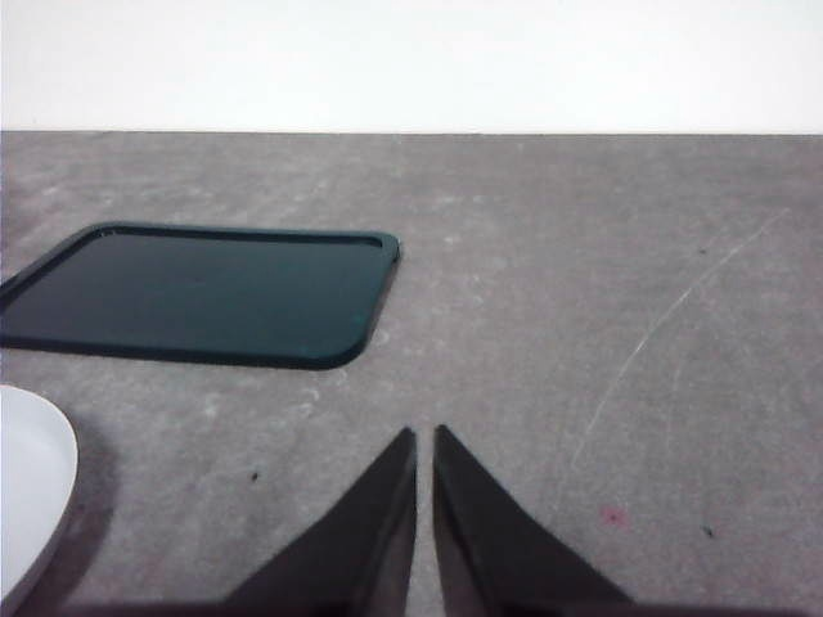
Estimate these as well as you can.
The gripper's remaining advance to be level with the white plate located at (39,436) is fourteen centimetres.
Seen from the wrist camera, the white plate located at (39,436) is offset from the fingertips by nineteen centimetres left.
